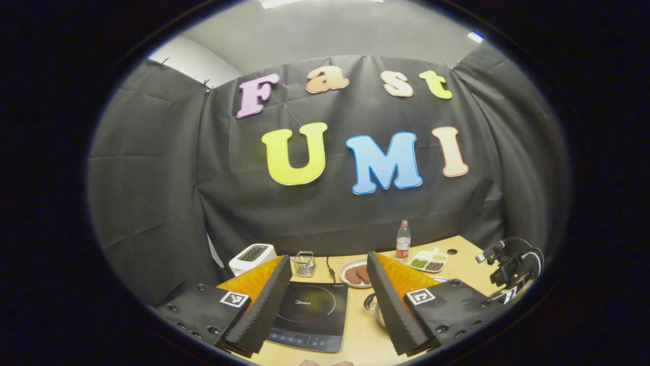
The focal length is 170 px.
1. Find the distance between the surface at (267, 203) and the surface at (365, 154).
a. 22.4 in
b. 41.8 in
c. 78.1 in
a
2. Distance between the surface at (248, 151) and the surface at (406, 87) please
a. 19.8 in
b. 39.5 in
b
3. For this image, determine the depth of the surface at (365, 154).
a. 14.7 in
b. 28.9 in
b
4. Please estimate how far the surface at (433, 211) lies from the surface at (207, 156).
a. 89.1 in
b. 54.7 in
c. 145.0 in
b
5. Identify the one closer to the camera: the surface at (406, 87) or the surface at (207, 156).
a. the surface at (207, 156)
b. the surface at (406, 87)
b
